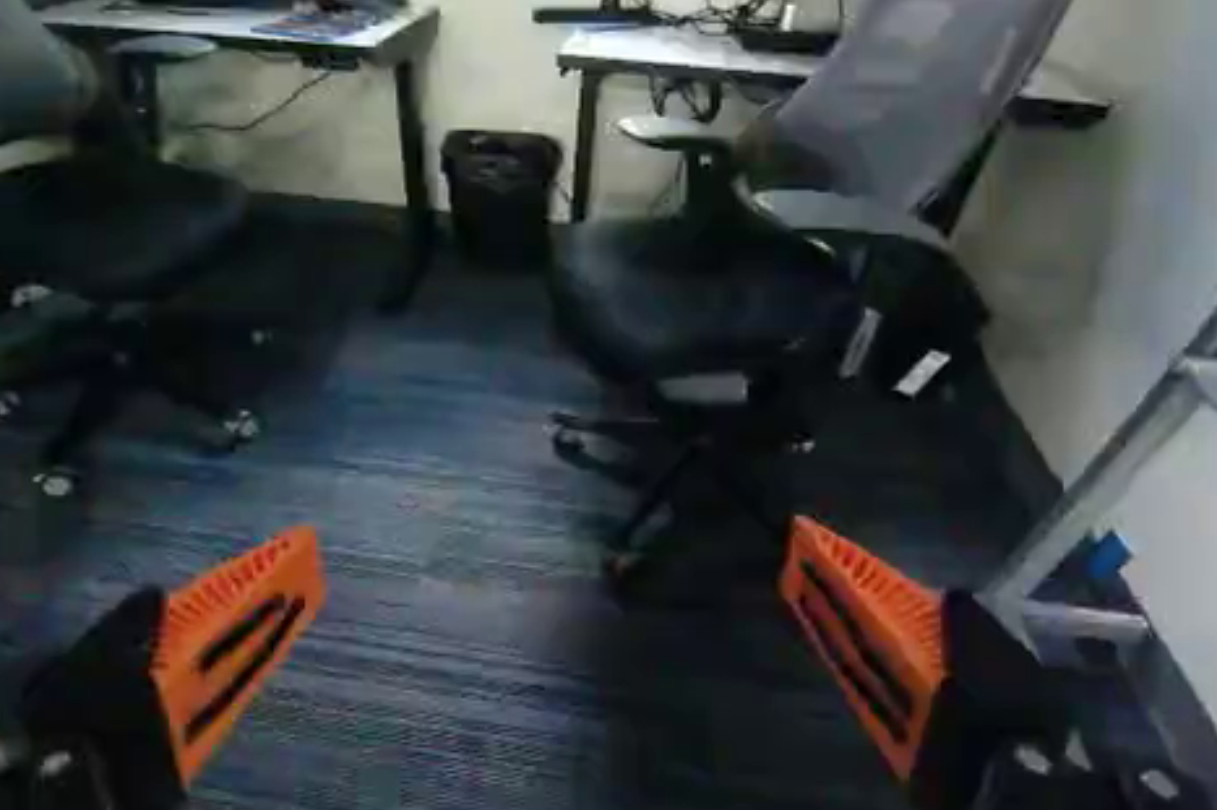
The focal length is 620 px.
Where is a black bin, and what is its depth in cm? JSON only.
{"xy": [501, 186], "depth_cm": 193.2}
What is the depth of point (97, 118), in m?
1.313
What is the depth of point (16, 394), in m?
1.534
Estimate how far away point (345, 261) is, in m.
2.115
